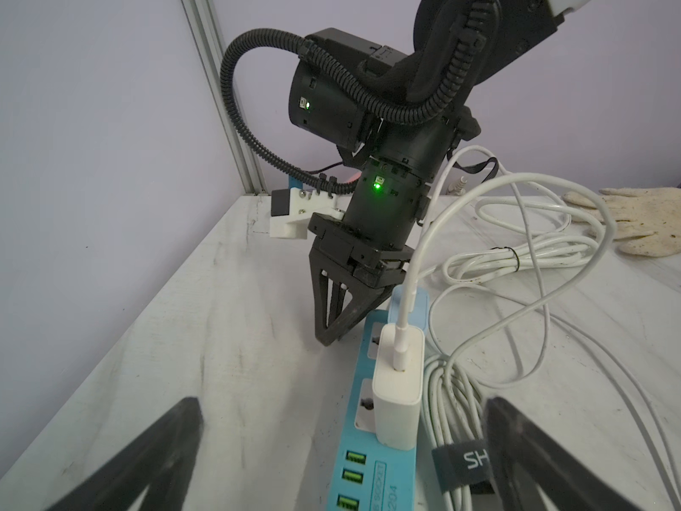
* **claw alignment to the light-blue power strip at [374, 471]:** Right: 1.5 centimetres, down: 9.9 centimetres.
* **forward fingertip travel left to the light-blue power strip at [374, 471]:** 3.5 centimetres.
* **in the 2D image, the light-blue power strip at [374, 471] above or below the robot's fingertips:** Below.
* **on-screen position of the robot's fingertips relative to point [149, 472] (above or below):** Above.
